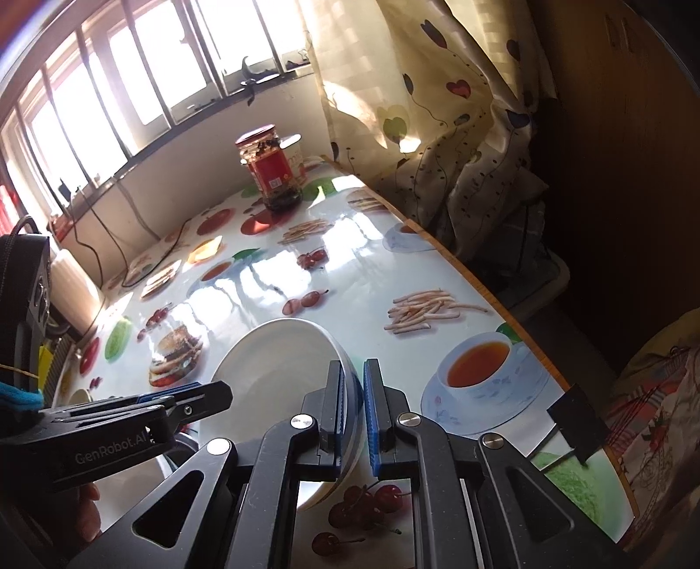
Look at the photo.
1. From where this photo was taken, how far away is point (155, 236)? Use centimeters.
56.4
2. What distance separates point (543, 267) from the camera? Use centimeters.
56.7
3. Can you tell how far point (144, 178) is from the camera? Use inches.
18.4
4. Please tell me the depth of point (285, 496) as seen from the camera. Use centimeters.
4.9
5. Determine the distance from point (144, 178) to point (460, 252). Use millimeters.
743
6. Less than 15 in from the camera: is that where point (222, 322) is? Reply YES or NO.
YES
